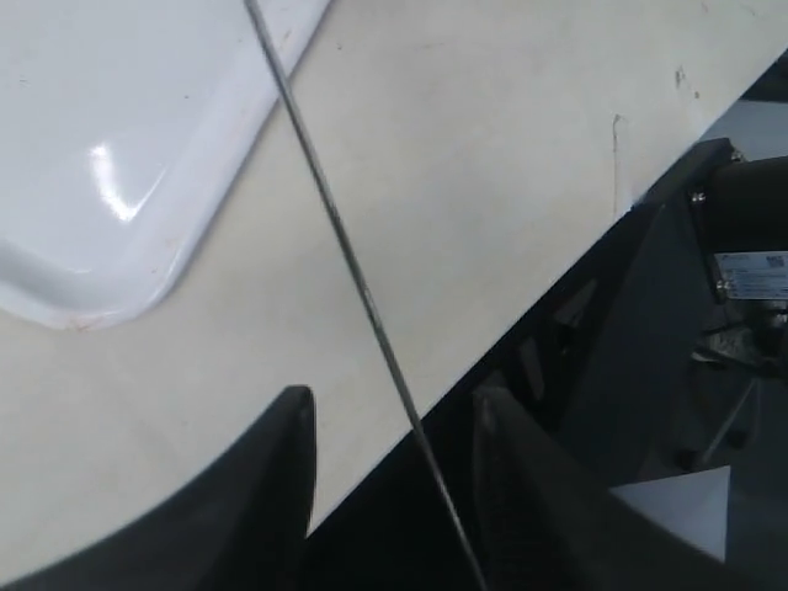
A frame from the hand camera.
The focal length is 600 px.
Approach-axis distance from fingertips to the metal skewer, please.
=> About 16.1 cm
sideways offset the metal skewer vs gripper
=> Left by 5.5 cm
